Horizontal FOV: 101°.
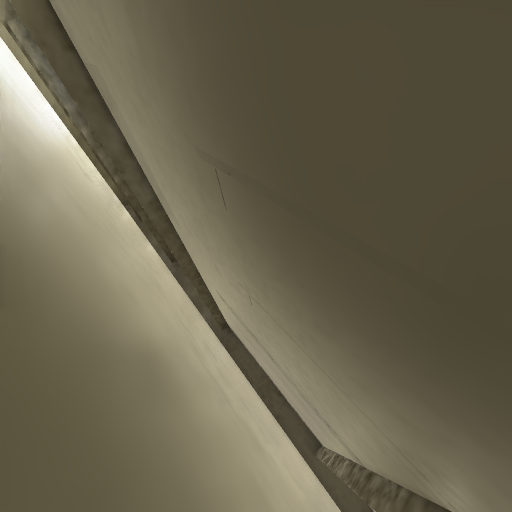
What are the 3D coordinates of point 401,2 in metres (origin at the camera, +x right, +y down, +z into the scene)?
(0.058, -0.101, 0.084)

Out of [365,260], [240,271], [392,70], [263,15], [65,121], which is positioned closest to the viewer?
[392,70]

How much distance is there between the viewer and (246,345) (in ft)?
5.635

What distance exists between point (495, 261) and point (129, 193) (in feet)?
7.403

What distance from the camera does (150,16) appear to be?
0.218 metres

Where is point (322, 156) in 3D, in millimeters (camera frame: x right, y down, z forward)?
(48, -72, 152)

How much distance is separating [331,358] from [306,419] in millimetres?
1265

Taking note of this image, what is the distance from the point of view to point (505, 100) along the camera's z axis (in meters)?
0.078

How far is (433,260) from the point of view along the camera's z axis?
13.2 cm

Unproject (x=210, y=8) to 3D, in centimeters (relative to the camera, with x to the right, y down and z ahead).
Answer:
(-3.4, -18.3, 15.5)

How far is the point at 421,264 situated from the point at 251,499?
0.151 metres

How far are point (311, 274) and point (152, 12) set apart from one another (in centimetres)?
32.3

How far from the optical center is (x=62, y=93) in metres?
1.320

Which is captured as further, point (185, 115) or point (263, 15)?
point (185, 115)

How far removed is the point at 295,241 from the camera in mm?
245

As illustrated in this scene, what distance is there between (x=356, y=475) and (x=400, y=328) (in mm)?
864

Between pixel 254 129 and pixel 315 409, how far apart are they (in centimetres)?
97.5

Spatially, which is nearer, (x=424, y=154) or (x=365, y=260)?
(x=424, y=154)

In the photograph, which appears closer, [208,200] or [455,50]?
[455,50]

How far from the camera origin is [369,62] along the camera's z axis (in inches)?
4.00

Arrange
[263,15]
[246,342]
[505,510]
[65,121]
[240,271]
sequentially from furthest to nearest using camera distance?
[65,121] → [246,342] → [240,271] → [505,510] → [263,15]

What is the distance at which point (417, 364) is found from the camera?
7.83 inches

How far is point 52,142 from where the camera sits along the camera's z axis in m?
0.220
